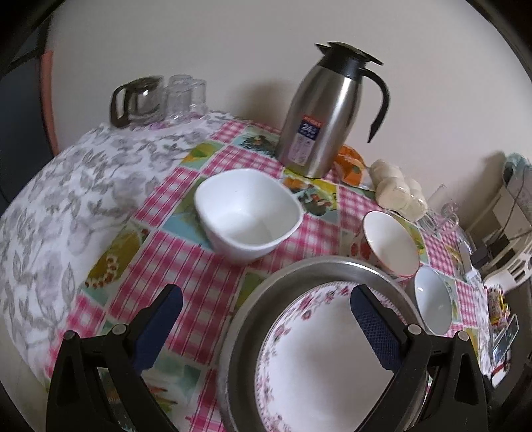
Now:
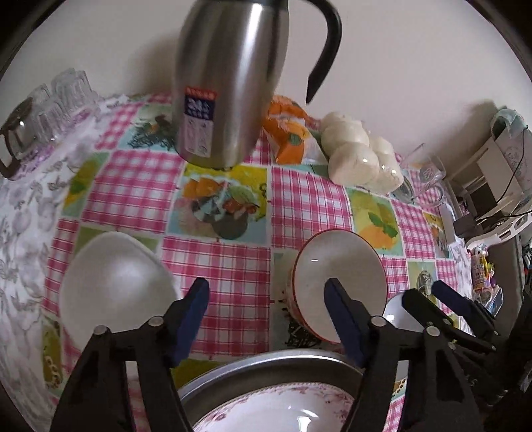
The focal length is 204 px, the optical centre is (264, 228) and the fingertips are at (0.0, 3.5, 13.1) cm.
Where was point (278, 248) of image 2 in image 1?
[345, 228]
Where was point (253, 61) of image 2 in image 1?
[341, 111]
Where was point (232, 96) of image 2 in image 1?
[326, 130]
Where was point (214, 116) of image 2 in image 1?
[316, 138]
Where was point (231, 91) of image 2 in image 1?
[326, 126]
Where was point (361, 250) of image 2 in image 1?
[401, 235]
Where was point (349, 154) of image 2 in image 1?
[390, 182]
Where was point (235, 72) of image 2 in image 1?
[331, 115]
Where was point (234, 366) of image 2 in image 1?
[329, 259]
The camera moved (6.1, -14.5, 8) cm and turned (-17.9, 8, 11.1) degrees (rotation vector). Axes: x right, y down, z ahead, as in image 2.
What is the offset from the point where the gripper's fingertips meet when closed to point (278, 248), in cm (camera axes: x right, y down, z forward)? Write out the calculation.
In image 1: (345, 228)
Lens distortion: small
Corrected for the turn = (345, 228) rotated by (17.9, -8, -11.1) degrees = (310, 150)
Shift in y = 150 - 248 = -98 px
Pixels from centre = 150 - 228 = -78 px
Depth = (focal length * move down - pixels from centre * move ahead) / shift = (204 * (-14.5) - (-78) * 8) / (-98) = (-2958 - (-624)) / (-98) = -2334 / (-98) = 23.8 cm
Right of the camera = (x - centre x) * depth / focal length = (278 - 264) * 23.8 / 204 = 1.6 cm
Down from the camera = (y - centre y) * depth / focal length = (248 - 228) * 23.8 / 204 = 2.3 cm
Offset = (right, down, depth) - fingertips = (1.6, 2.3, 23.8) - (0.0, 3.5, 13.1) = (1.6, -1.2, 10.7) cm
Between the fingers? no
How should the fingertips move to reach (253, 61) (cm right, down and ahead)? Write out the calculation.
In image 1: (341, 111)
Lens distortion: too large to triangulate
Estimated depth ≈ 14.5 cm
Right of the camera ≈ -1.1 cm
Down from the camera ≈ -15.9 cm
Offset = (right, down, depth) - fingertips = (-1.1, -15.9, 14.5) - (0.0, 3.5, 13.1) = (-1.1, -19.4, 1.4) cm
Between the fingers? no
